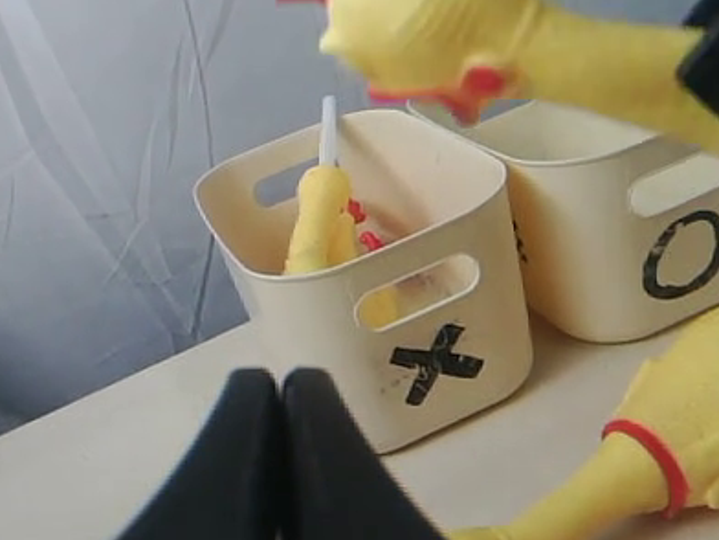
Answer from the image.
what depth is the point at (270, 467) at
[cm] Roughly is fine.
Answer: 9 centimeters
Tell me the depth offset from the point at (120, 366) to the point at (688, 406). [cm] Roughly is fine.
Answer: -46 centimeters
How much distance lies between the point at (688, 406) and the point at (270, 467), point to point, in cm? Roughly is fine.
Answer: 42 centimeters
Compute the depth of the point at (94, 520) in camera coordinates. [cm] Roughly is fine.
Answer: 60 centimeters
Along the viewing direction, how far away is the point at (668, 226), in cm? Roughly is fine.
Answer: 59 centimeters
